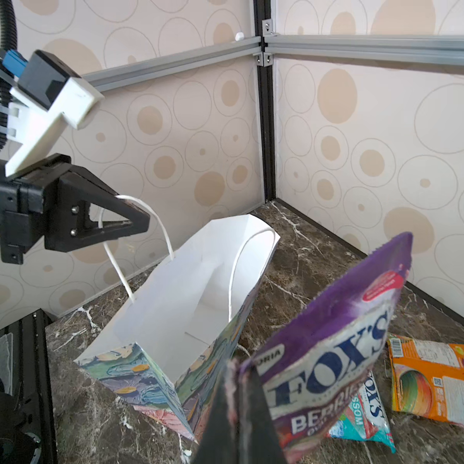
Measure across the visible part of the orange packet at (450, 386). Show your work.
Physical size ≈ 13.2 cm
Opposite edges: (441, 421), (463, 344)
Size in pixels = sqrt((463 - 441)^2 + (421 - 344)^2) = 80 px
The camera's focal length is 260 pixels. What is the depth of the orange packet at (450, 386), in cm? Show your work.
Depth = focal length * physical size / size in pixels = 260 * 13.2 / 80 = 42.9 cm
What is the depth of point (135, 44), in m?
0.518
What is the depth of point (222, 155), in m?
0.754
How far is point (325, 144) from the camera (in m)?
0.650
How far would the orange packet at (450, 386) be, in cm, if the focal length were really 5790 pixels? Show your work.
Depth = focal length * physical size / size in pixels = 5790 * 13.2 / 80 = 955.4 cm
